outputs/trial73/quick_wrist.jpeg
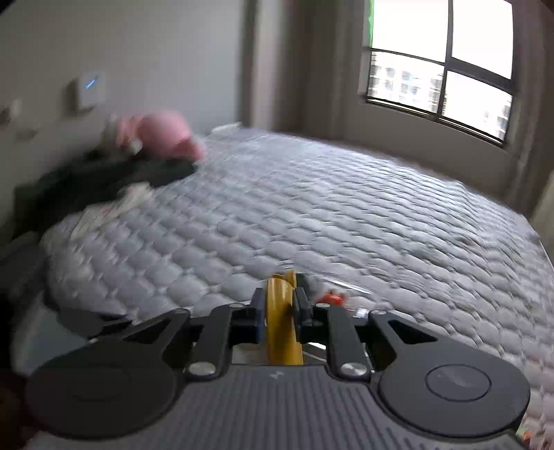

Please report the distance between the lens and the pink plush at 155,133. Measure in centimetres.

93.5 centimeters

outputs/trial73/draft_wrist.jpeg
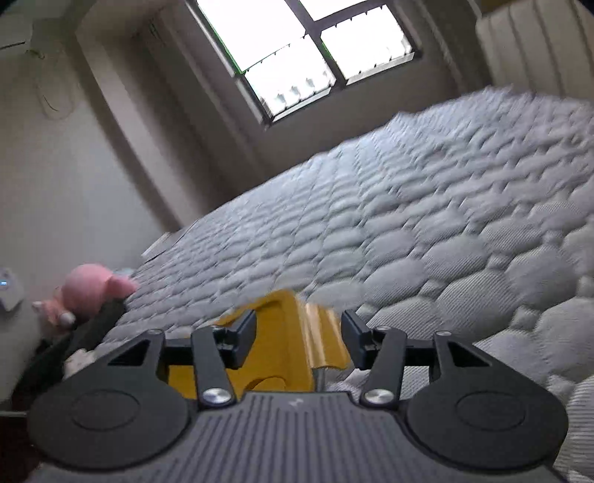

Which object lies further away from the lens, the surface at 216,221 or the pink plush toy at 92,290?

The surface at 216,221

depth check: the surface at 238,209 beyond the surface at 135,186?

No

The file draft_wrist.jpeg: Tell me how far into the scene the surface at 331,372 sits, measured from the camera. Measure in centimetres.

22.8 centimeters

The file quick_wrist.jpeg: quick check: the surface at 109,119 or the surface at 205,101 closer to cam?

The surface at 109,119

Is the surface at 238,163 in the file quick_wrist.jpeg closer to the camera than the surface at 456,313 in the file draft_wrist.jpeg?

No

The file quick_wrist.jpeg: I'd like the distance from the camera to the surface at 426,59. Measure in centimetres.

150.3 centimeters

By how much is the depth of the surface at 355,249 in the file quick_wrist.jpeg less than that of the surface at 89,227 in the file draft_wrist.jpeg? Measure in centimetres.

57.3 centimeters

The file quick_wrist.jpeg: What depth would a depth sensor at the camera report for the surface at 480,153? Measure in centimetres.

152.0 centimeters

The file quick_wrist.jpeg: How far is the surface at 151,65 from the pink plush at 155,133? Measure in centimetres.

48.3 centimeters

